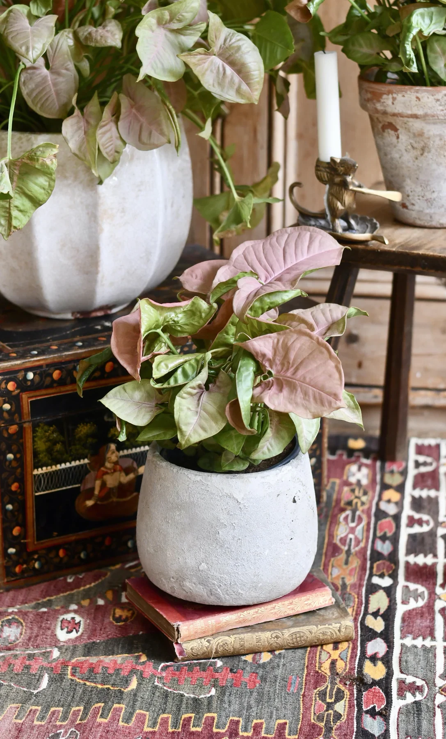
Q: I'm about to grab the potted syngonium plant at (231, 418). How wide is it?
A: ~262 millimetres
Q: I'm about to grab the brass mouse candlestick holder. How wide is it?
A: ~104 millimetres
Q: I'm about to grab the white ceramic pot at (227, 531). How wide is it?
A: ~169 millimetres
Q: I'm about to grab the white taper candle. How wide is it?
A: ~21 millimetres
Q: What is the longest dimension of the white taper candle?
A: ~110 millimetres
